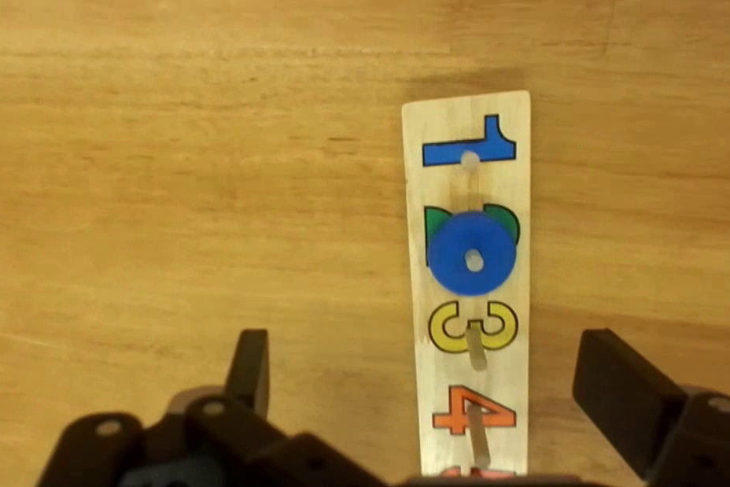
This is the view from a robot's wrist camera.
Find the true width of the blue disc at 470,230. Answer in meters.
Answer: A gripper closing on the blue disc at 470,230 needs an opening of about 0.037 meters.
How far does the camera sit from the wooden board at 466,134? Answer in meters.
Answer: The wooden board at 466,134 is at a depth of 0.251 meters.
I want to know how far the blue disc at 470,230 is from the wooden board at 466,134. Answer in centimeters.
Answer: The Euclidean distance from the blue disc at 470,230 to the wooden board at 466,134 measures 4.2 centimeters.
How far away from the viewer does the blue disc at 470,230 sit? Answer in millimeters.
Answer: The estimated depth of the blue disc at 470,230 from the camera is 255 millimeters.
